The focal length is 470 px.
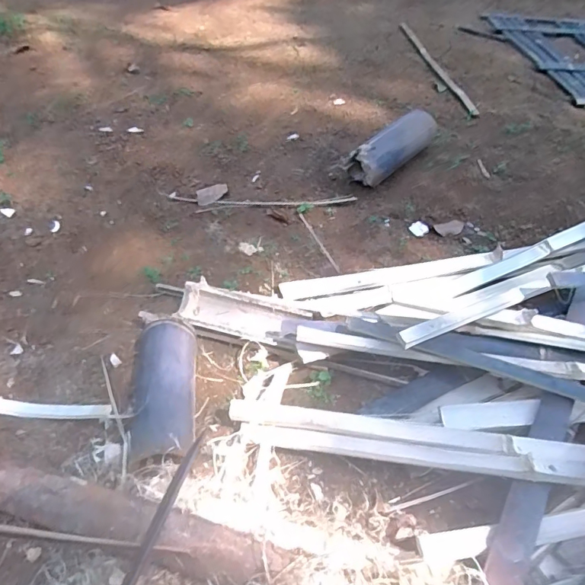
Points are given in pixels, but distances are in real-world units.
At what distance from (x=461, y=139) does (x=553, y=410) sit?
950 mm

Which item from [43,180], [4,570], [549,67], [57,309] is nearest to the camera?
[4,570]

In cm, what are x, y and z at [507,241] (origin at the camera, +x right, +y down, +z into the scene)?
(53.2, -12.7, 115.6)

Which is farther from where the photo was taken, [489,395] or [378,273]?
[378,273]

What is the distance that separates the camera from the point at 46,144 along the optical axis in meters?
1.248

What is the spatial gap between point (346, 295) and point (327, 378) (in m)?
0.193

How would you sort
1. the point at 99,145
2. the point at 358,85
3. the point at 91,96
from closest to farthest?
the point at 99,145
the point at 91,96
the point at 358,85

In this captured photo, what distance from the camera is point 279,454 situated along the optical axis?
71.7 cm

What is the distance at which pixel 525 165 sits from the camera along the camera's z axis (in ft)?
4.512

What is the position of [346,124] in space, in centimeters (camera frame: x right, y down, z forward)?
(16.5, -51.6, 143.6)

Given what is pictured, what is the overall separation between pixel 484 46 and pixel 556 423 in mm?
1762

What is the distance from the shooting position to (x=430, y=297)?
97.4 centimetres

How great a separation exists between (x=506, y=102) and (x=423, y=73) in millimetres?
306

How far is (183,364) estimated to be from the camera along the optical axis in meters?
0.750

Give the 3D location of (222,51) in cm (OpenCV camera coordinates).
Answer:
(-26.1, -90.1, 174.8)

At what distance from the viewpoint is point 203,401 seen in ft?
2.539

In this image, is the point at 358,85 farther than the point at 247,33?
No

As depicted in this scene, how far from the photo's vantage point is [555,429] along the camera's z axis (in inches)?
28.08

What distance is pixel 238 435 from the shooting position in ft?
2.333

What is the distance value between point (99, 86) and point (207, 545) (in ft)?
4.656

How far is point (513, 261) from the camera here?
3.340 feet

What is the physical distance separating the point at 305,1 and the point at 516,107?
1.127 metres

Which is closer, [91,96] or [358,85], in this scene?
[91,96]
